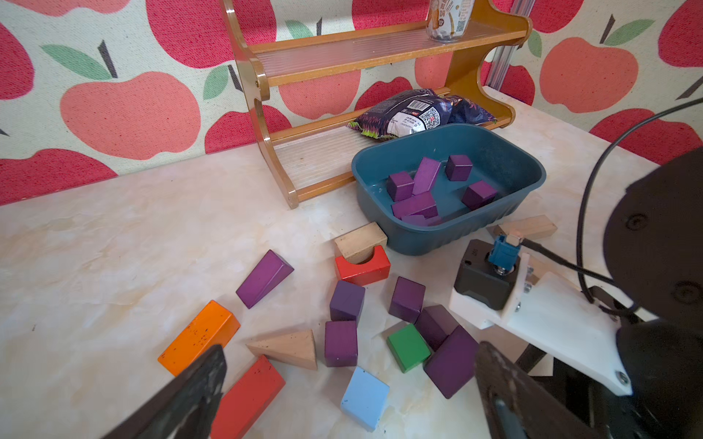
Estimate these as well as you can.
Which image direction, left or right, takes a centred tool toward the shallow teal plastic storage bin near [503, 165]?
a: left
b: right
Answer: b
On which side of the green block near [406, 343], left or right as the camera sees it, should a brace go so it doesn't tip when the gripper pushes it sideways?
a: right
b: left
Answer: a
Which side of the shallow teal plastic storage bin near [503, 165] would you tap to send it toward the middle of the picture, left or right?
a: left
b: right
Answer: b
